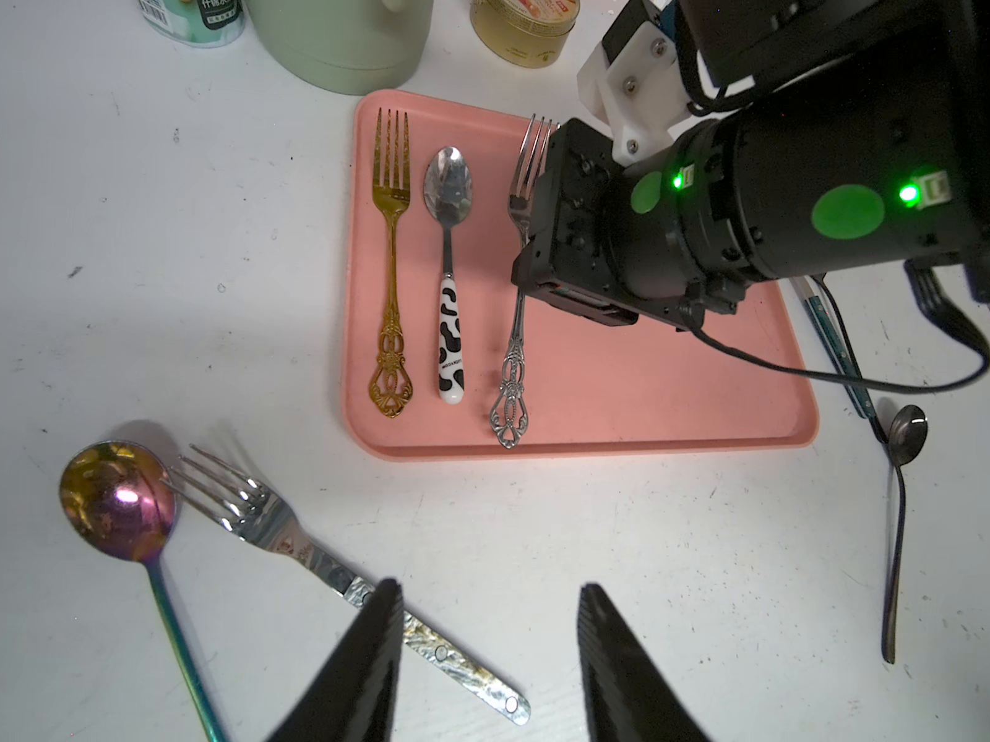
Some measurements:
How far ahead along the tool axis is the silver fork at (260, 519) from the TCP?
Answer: 0.097 m.
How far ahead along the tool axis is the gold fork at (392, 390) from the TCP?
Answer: 0.159 m.
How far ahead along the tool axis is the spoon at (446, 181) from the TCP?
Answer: 0.267 m.
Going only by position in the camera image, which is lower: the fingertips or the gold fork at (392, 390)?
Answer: The fingertips.
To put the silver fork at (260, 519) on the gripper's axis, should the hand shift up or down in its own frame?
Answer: Down.
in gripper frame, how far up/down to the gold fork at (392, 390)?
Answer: Down: 0.042 m.
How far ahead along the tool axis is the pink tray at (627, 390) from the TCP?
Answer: 0.208 m.
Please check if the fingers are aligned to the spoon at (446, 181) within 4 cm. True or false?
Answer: False.
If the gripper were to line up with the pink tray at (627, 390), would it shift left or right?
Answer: Right.
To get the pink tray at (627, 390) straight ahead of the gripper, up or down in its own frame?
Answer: Down.
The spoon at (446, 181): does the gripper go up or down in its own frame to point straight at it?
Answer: Up.
